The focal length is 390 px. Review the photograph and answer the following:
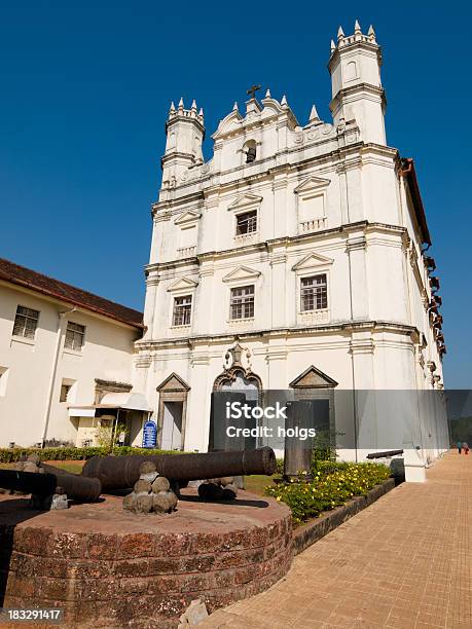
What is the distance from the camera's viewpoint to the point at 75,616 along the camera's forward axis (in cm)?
354

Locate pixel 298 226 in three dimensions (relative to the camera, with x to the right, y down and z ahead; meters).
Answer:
(2.99, -4.18, 18.78)

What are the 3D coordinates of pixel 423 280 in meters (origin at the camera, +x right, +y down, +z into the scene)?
(12.55, -2.31, 26.47)

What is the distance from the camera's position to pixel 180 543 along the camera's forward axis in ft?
12.6

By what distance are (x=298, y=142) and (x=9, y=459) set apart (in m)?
19.0

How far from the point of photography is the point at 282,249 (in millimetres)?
18578

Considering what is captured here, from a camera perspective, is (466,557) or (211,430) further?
(211,430)

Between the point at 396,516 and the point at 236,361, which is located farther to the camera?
the point at 236,361

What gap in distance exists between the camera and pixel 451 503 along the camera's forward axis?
9547 mm

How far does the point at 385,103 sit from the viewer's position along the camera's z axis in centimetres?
1930

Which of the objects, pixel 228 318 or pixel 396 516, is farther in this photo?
pixel 228 318

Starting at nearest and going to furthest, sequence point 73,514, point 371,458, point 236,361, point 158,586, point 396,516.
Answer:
1. point 158,586
2. point 73,514
3. point 396,516
4. point 371,458
5. point 236,361

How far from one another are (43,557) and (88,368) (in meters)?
16.4

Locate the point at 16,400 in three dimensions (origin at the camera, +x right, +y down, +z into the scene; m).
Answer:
(-8.79, 3.45, 15.84)

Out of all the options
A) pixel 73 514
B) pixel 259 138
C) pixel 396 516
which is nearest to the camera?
pixel 73 514

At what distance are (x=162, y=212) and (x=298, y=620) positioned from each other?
22.6 meters

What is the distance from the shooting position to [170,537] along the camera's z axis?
3.82m

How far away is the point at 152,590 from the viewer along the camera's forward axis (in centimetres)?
370

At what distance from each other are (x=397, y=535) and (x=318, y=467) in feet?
18.4

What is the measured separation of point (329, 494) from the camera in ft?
24.7

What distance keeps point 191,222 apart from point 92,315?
7.66m

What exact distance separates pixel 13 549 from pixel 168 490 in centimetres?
167

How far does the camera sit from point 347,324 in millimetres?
15820
